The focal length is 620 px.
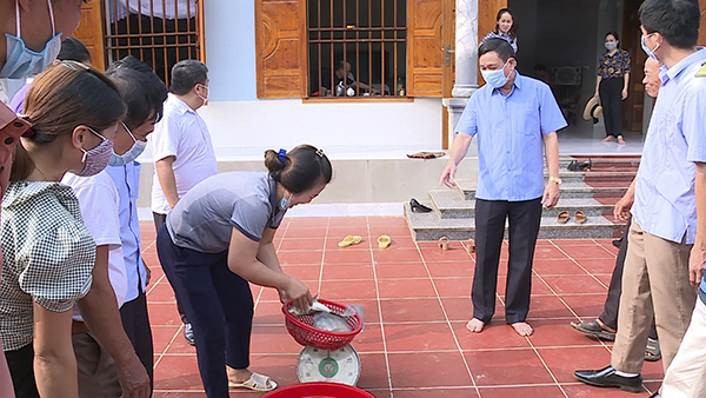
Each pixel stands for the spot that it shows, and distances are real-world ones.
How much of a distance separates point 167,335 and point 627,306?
2621 millimetres

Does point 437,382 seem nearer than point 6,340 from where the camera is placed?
No

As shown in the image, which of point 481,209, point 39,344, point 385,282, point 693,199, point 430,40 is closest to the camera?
point 39,344

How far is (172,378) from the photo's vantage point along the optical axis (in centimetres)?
327

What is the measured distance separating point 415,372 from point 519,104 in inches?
65.7

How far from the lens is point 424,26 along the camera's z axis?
326 inches

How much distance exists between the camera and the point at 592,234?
236 inches

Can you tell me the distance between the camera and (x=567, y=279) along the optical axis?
4.78 metres

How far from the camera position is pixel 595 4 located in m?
13.6

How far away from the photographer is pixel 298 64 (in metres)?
8.52

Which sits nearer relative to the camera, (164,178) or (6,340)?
(6,340)

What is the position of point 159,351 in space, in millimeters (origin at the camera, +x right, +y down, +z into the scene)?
(-1122, 883, 3598)

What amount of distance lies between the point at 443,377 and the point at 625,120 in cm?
988

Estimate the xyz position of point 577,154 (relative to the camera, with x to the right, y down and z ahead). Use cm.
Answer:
(275, -54, 762)

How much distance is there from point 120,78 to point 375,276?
312cm

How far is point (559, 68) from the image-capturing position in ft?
46.3

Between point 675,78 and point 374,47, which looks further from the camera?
point 374,47

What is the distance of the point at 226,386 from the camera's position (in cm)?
272

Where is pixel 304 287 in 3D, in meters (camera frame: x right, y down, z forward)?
(-0.21, 0.37, 2.61)

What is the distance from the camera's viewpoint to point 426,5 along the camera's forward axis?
823 centimetres

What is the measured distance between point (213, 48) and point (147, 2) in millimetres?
1118

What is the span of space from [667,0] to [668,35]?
15cm

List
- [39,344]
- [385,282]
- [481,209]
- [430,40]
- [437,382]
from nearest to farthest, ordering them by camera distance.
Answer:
[39,344]
[437,382]
[481,209]
[385,282]
[430,40]
